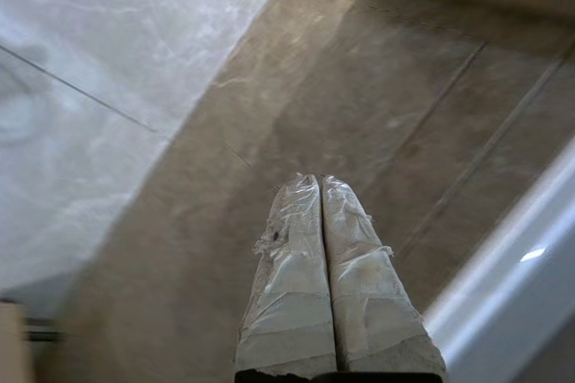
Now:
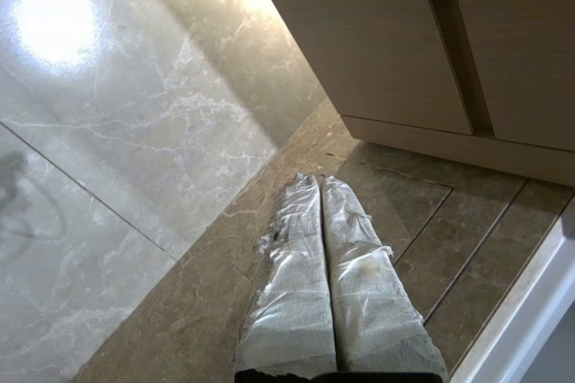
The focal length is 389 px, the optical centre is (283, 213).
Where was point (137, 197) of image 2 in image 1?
[109, 74]
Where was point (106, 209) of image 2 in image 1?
[77, 93]
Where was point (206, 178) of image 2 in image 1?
[187, 42]
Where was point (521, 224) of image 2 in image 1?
[568, 93]
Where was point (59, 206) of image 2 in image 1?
[20, 94]
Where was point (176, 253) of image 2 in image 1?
[167, 132]
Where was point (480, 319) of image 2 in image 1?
[498, 214]
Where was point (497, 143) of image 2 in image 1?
out of view
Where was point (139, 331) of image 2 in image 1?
[142, 216]
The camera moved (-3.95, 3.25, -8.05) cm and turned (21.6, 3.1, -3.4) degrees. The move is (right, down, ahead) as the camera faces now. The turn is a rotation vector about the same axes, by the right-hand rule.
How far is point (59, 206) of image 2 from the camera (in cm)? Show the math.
In image 1: (20, 94)
Lens distortion: small
With the camera's turn undone = (20, 94) rotated by (-21.6, -3.1, 3.4) degrees = (5, 227)
Shift in x = 5 - 59 = -54 px
Pixels from centre = 5 - 283 = -278 px
Depth = (focal length × move right - pixels from centre × move ahead) / shift = (389 × (-3.95) - (-278) × (-8.05)) / (-54) = (-1536.55 - 2237.9) / (-54) = -3774.45 / (-54) = 69.9 cm
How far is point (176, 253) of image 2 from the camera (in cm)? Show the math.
In image 1: (167, 132)
Lens distortion: small
With the camera's turn undone = (167, 132) rotated by (-21.6, -3.1, 3.4) degrees = (145, 273)
Shift in x = 145 - 176 = -31 px
Pixels from centre = 145 - 283 = -138 px
Depth = (focal length × move right - pixels from centre × move ahead) / shift = (389 × (-3.95) - (-138) × (-8.05)) / (-31) = (-1536.55 - 1110.9) / (-31) = -2647.45 / (-31) = 85.4 cm
